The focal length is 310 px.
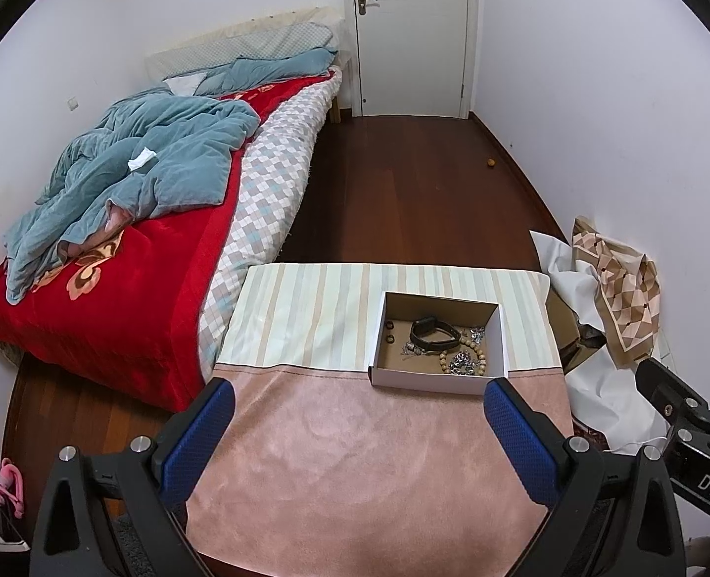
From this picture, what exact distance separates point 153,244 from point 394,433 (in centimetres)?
61.3

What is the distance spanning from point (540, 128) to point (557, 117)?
0.589ft

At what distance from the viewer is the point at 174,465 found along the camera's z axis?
6.3 cm

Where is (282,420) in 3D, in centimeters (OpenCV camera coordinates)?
(-10.4, 18.7, 39.5)

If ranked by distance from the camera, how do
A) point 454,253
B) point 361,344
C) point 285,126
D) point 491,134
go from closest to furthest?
point 361,344, point 285,126, point 454,253, point 491,134

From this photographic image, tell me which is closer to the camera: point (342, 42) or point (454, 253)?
point (454, 253)

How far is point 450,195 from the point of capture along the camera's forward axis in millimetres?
1431

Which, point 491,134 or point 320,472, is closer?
point 320,472

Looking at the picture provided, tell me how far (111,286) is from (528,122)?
73.10 inches

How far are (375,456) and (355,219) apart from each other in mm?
1116

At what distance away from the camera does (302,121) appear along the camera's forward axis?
101.5 centimetres

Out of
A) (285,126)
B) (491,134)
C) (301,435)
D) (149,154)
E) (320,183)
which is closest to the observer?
(301,435)

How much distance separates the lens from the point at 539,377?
0.406 meters

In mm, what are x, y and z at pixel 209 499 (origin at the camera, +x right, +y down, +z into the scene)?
(-207, 298, 316)

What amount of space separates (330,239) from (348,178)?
0.488 meters

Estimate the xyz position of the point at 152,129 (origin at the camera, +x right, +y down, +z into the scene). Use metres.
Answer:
(-0.697, -0.547, 0.763)

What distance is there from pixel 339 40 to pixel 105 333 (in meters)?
2.082

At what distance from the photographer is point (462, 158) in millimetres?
1669

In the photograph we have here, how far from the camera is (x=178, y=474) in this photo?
0.064 m

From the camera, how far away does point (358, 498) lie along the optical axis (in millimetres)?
326

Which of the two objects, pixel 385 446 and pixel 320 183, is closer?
pixel 385 446

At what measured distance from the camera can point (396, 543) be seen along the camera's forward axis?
282 mm

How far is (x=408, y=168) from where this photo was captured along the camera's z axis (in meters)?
1.597
